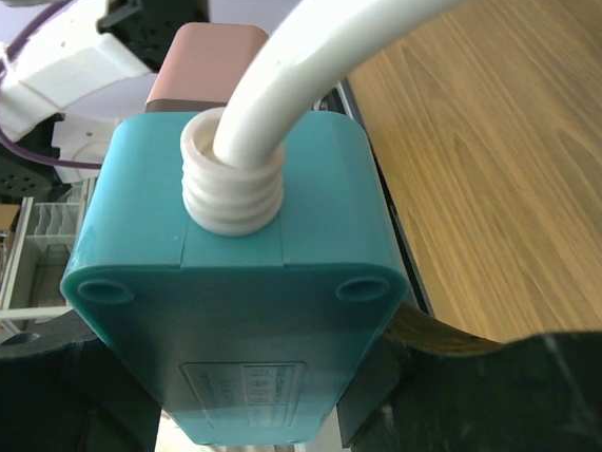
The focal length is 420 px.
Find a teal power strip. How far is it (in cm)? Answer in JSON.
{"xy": [247, 333], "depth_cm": 7.2}
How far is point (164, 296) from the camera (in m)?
0.06
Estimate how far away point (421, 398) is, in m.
0.06
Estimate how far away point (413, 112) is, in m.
0.38
